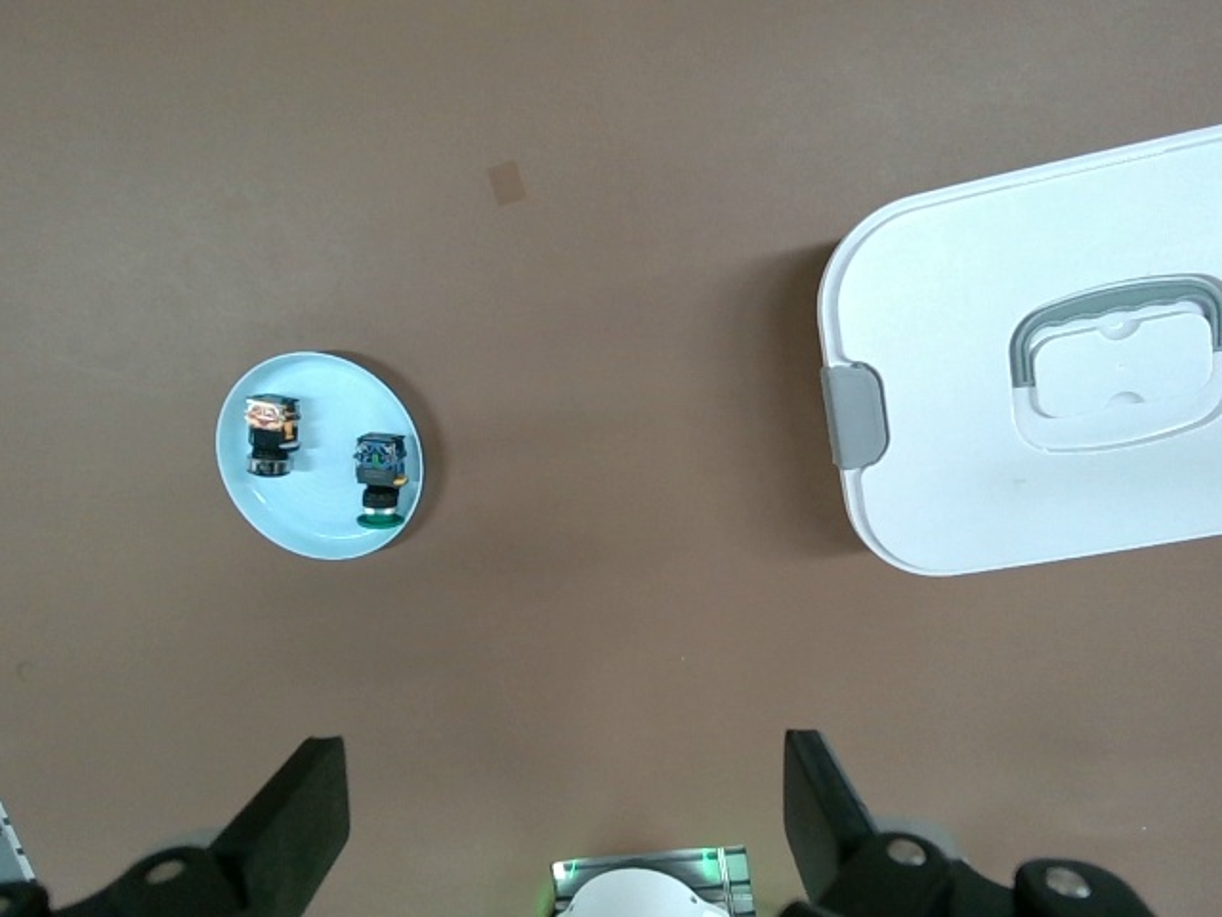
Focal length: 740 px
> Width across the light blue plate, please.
Approx. 7.3 inches.
